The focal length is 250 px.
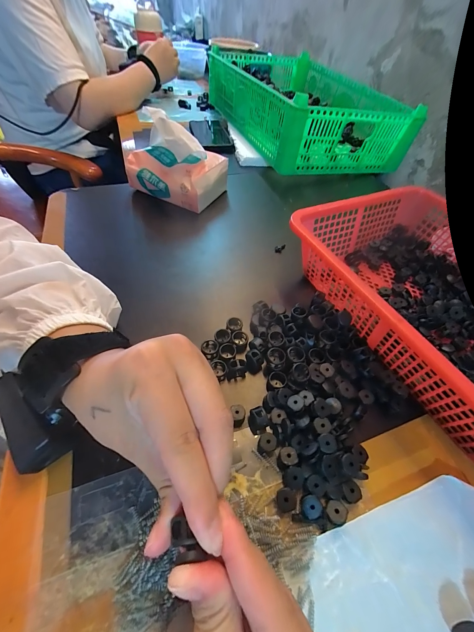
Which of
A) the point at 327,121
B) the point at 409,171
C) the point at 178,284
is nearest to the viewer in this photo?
the point at 178,284

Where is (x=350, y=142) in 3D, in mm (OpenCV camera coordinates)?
(258, -393, 568)

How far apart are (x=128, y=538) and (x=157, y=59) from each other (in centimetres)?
102.2

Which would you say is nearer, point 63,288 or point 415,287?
point 63,288

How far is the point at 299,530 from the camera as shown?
0.549ft

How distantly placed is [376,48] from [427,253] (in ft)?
1.966

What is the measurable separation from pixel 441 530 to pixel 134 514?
21.1 cm

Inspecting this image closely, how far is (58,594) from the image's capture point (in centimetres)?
14.4

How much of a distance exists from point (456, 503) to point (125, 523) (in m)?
0.233

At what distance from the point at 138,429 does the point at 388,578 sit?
0.183 metres

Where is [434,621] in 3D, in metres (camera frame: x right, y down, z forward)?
(0.117, 0.181, 0.148)

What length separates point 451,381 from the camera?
0.179 metres

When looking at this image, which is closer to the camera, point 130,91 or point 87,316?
point 87,316

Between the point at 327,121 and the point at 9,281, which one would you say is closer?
the point at 9,281

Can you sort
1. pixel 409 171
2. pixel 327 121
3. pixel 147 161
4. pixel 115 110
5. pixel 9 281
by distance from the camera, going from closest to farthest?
pixel 9 281
pixel 147 161
pixel 327 121
pixel 409 171
pixel 115 110

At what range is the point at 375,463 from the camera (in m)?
0.198

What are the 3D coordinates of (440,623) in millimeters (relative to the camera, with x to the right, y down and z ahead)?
(121, 182, 148)

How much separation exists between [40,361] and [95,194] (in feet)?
1.167

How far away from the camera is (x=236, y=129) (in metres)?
0.595

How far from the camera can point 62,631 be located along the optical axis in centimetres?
13.7

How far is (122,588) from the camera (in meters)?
0.145

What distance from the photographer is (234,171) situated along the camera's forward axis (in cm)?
49.6

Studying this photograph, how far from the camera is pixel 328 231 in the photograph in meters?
0.308
